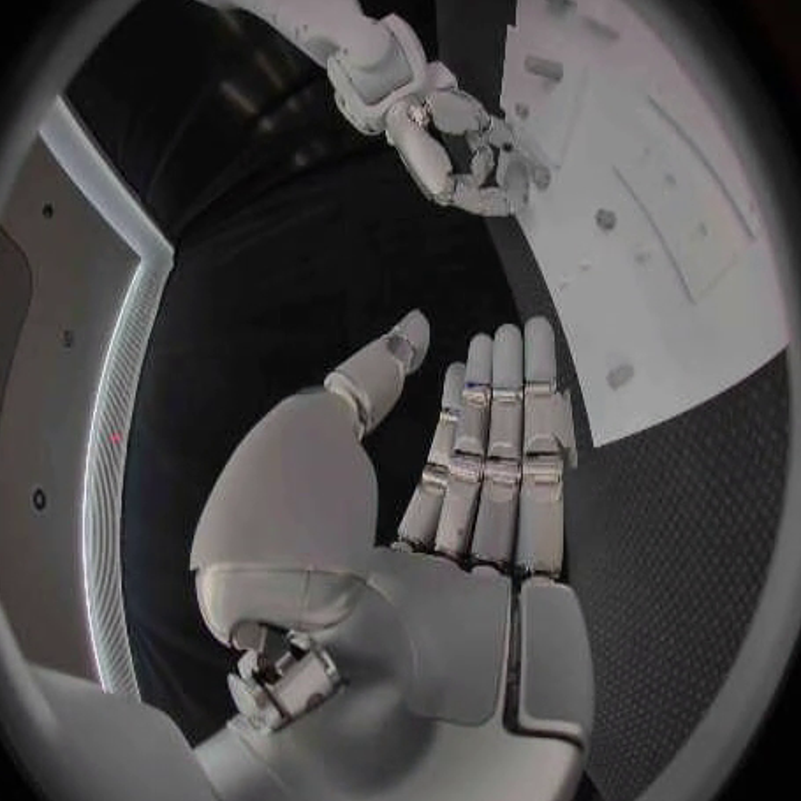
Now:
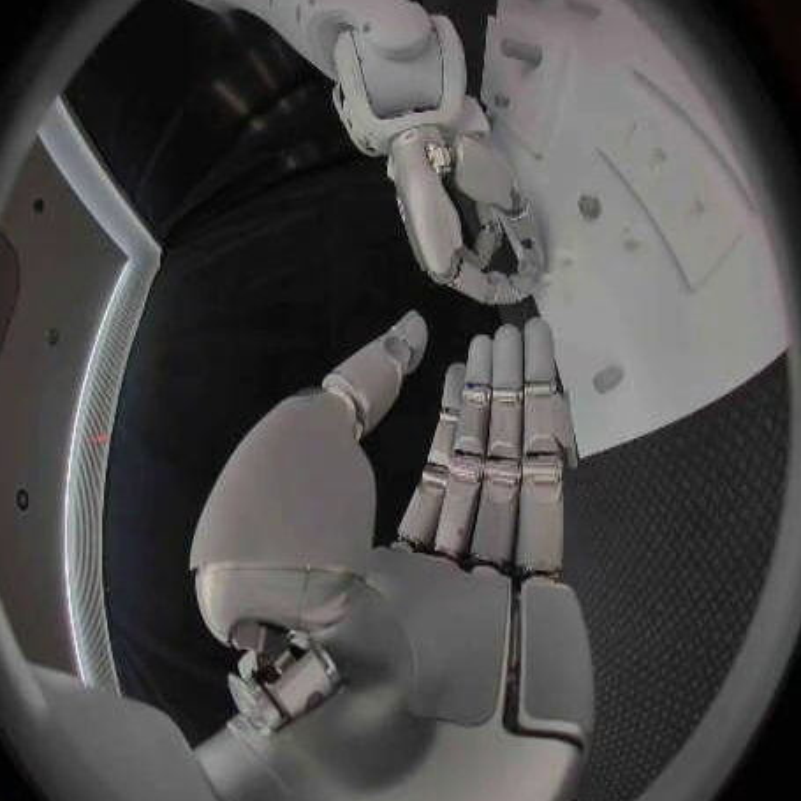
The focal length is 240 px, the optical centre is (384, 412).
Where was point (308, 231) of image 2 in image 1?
[322, 228]
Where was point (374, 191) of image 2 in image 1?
[386, 185]
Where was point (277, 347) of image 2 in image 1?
[295, 343]
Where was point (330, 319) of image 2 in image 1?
[347, 315]
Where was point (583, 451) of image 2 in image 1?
[597, 441]
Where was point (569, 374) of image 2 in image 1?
[584, 369]
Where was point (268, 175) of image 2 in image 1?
[279, 173]
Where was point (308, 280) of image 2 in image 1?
[324, 277]
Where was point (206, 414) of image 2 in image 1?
[226, 410]
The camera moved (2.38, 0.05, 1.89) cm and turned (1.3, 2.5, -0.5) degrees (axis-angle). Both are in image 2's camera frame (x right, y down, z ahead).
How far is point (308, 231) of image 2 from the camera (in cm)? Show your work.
Same point in image 1: (322, 228)
Lens distortion: too large to triangulate
Estimated depth ≈ 97.5 cm
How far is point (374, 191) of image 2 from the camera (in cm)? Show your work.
Same point in image 1: (386, 185)
Lens distortion: too large to triangulate
Estimated depth ≈ 104.7 cm
